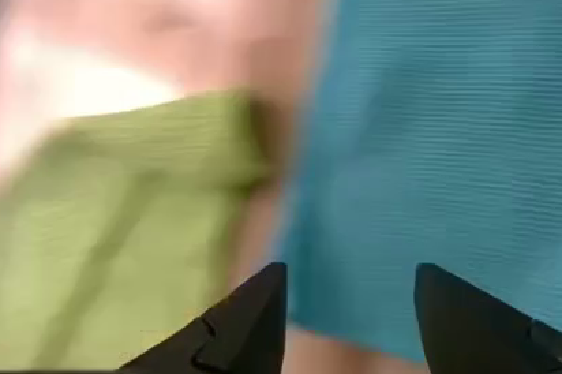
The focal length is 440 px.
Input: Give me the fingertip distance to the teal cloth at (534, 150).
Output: 8.1 centimetres
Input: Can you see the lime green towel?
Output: yes
